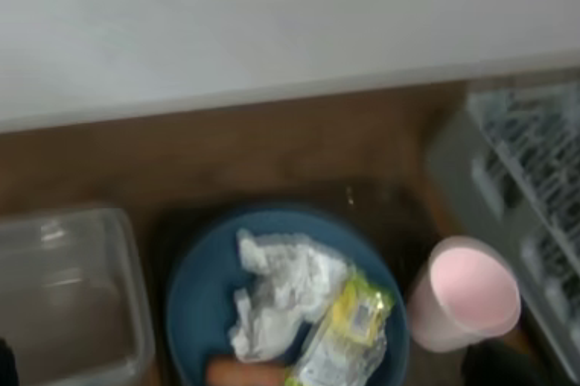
> Sideways distance, fingertips to the pink cup? Use a full sentence.
The side-to-side move that centers the gripper on the pink cup is 0.199 metres to the right.
> Advance the TCP 0.1 metres along its approach direction: would it remain short of the pink cup? (Y/N)
Y.
